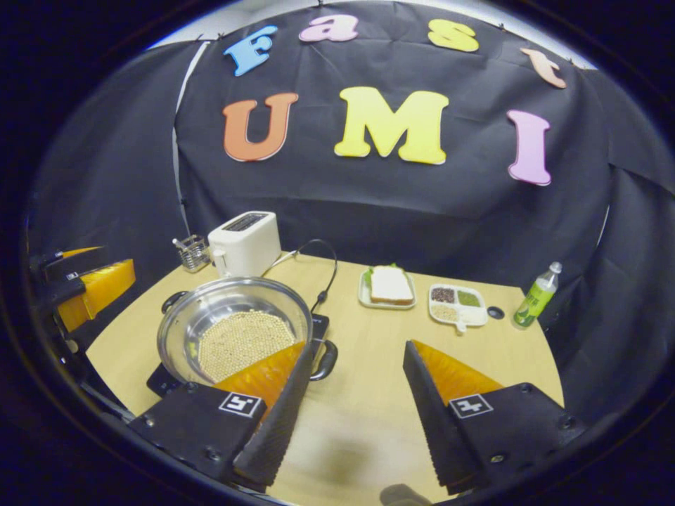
Question: Quick one: point 493,128 nearer the lens than point 171,246?
Answer: Yes

Question: Is point 270,402 or point 187,287 the nearer one?
Answer: Should be point 270,402.

Question: is point 339,121 nearer to camera compared to point 204,154
Answer: Yes

Question: I need the actual distance from point 290,381 to point 187,287, not the on-screen one.
Answer: Roughly 24.5 in in a straight line.

Question: Between point 493,128 and point 270,402, how far is it?
Answer: About 34.7 in.

Question: How far from the camera would you say point 290,381 is?
Answer: 3.7 in, roughly.

Question: Distance from point 171,246 to point 204,154?
Answer: Just about 18.3 in.

